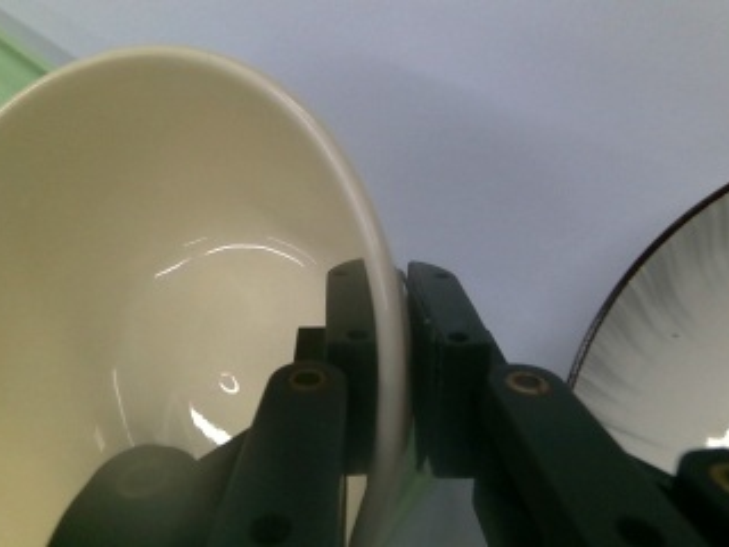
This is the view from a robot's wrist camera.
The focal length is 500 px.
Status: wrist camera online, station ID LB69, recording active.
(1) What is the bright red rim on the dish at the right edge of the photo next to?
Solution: The rim of the dish on the right is dark, not bright red, and it is next to the gripper and the pale surface.
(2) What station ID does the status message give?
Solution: The station ID is LB69.
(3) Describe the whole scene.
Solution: A dark gripper has its jaws on either side of the edge of a glossy cream bowl on the left. Part of a second, whitish dish with grey streaks and a dark rim shows on the right. The surface around them is pale, with bits of something green at the left corner and near the bottom.
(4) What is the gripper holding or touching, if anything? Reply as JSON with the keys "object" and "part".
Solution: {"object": "cream bowl", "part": "rim"}
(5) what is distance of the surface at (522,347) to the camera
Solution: 14.3 centimeters.
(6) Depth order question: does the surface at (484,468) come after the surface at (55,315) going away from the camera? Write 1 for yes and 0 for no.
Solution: 0
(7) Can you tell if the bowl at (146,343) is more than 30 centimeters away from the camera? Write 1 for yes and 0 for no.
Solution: 0
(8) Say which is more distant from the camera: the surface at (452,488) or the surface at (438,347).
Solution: The surface at (452,488).
